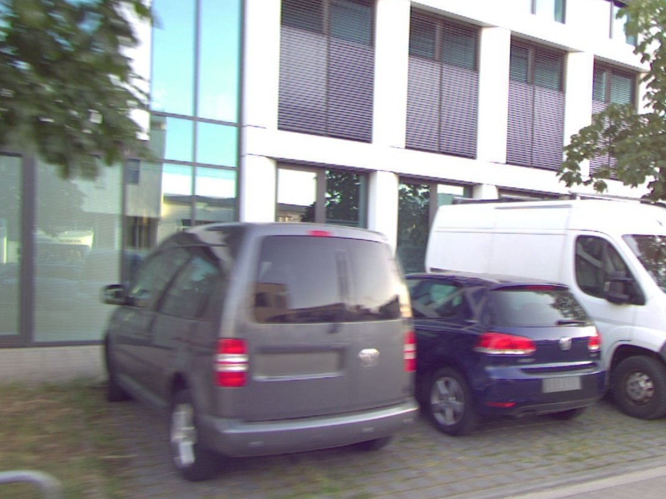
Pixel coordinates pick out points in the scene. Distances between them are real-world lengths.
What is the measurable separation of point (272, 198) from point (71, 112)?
600cm

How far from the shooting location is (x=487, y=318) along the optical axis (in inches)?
211

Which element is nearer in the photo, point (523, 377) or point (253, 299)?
point (253, 299)

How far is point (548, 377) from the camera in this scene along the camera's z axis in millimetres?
5254

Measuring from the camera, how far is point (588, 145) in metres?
9.68

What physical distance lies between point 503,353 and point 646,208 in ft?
11.7

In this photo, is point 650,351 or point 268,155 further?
point 268,155

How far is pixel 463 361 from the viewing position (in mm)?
5281

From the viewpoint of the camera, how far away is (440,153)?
1292 cm

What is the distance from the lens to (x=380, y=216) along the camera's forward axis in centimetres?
1231

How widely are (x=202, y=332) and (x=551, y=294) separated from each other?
3.33 m

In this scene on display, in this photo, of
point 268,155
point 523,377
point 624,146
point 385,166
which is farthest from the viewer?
point 385,166

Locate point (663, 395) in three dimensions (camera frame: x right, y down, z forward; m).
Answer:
(3.54, 1.50, 6.17)

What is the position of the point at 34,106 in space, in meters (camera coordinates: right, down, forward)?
(-2.13, -0.97, 4.57)

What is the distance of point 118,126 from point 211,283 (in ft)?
8.14

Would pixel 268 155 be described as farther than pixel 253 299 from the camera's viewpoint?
Yes

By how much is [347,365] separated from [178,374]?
4.46 ft

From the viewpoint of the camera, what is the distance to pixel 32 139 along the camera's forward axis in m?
4.60

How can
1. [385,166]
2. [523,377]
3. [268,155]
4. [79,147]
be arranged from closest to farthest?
[79,147] < [523,377] < [268,155] < [385,166]

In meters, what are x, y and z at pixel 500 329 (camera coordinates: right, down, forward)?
(1.51, 0.69, 5.32)

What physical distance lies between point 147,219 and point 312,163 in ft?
80.2

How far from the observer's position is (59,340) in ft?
33.3

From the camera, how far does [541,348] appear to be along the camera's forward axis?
5361mm
